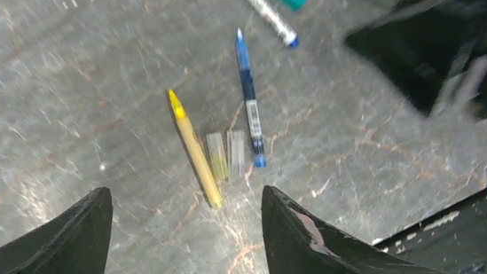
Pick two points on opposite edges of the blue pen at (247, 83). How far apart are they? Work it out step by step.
Real span ≈ 12.0 cm
Edge pixels: (239, 28), (261, 166)
Apparent span = √((261 - 239)² + (166 - 28)²) = 140 px
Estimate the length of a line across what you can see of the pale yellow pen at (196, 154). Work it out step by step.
Real span ≈ 10.5 cm
Edge pixels: (170, 89), (218, 207)
Apparent span = √((218 - 170)² + (207 - 89)²) = 127 px
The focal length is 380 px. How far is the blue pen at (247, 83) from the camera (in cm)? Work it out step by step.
Depth = focal length × real span / apparent span = 380 × 12.0 / 140 = 32.6 cm
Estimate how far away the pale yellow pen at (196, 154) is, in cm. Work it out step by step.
Depth = focal length × real span / apparent span = 380 × 10.5 / 127 = 31.4 cm
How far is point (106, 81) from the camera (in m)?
0.307
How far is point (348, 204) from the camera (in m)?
0.356
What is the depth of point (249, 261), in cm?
33.3
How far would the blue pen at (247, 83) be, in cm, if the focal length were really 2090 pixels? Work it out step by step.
Depth = focal length × real span / apparent span = 2090 × 12.0 / 140 = 179.1 cm
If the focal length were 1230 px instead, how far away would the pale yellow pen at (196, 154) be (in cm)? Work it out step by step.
Depth = focal length × real span / apparent span = 1230 × 10.5 / 127 = 101.7 cm
